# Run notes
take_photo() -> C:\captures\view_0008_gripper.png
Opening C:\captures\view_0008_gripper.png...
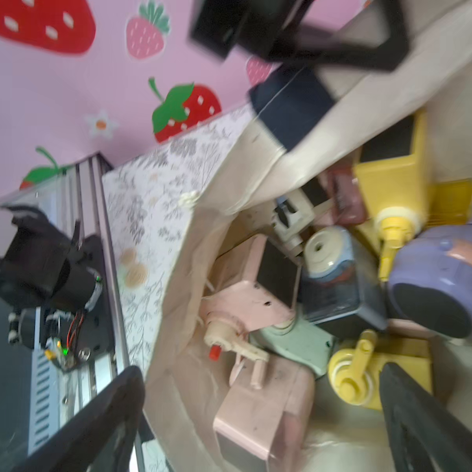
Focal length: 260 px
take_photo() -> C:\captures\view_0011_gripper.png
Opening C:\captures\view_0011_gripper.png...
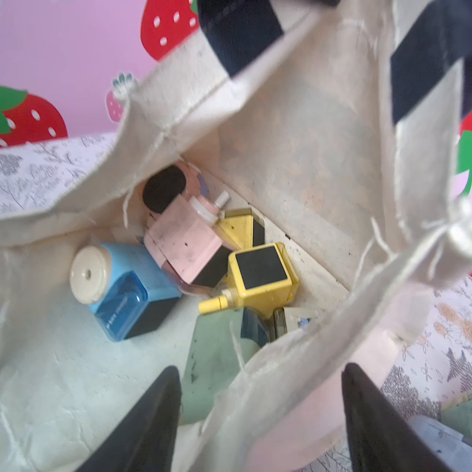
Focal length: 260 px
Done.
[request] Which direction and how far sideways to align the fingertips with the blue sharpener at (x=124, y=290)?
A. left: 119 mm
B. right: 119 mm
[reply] A
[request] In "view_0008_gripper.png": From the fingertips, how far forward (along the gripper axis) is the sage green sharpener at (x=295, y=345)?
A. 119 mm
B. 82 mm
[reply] A
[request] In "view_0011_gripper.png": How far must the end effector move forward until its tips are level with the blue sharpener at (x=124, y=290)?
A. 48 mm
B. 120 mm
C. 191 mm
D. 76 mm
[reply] B
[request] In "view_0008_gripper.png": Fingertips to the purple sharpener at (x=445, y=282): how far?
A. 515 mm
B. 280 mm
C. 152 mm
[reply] C
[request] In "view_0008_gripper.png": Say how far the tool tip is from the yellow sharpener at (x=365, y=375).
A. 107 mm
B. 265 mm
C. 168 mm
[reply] C
